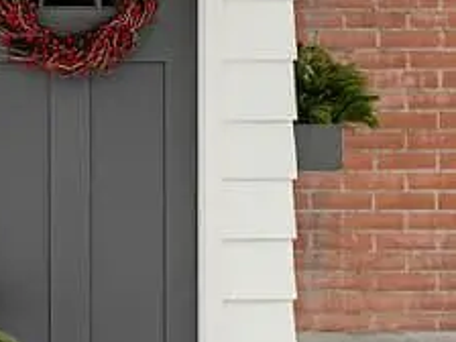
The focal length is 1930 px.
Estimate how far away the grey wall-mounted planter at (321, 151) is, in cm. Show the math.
Opposite edges: (318, 124), (318, 172)
Real span ≈ 16.8 cm
Span in pixels = 172 - 124 = 48 px
Distance = focal length · real span / span in pixels = 1930 · 16.8 / 48 = 675.5 cm
